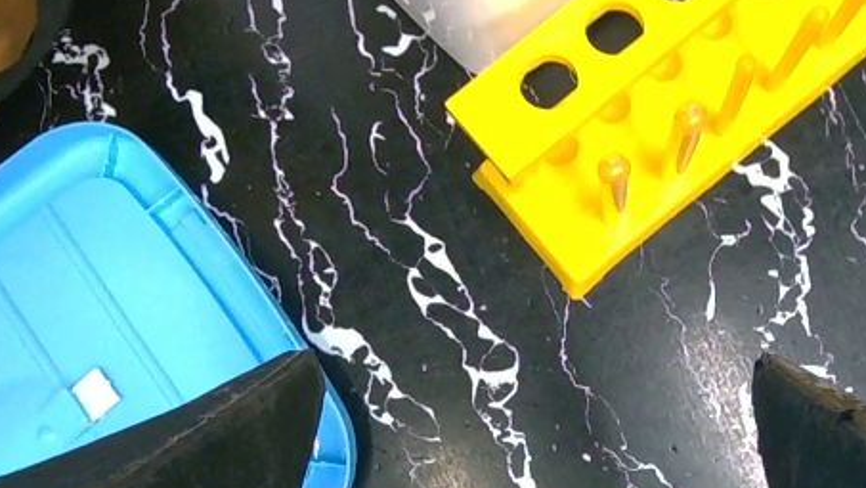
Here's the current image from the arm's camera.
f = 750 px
To push the blue lid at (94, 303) aside, should the gripper travel along the left or right part of the frame?
A: right
B: left
B
Rotating the image by a half turn, which half holds the blue lid, left or right?
A: left
B: right
B
